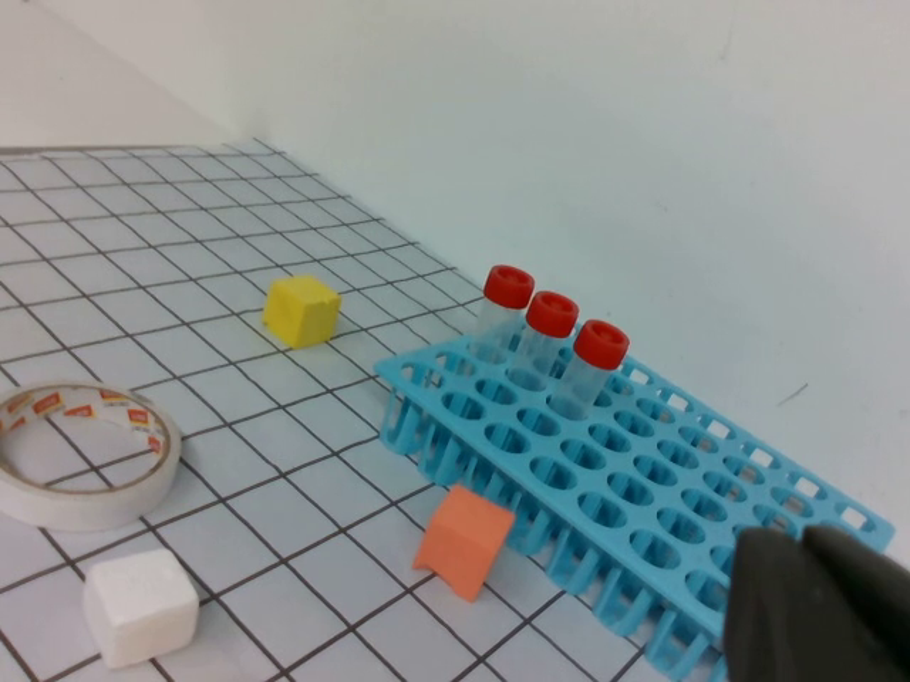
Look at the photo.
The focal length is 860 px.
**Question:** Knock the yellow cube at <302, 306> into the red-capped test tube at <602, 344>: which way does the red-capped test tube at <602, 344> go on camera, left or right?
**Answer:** right

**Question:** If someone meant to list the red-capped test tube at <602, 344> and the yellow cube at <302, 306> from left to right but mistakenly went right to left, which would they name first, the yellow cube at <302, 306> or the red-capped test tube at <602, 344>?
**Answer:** the red-capped test tube

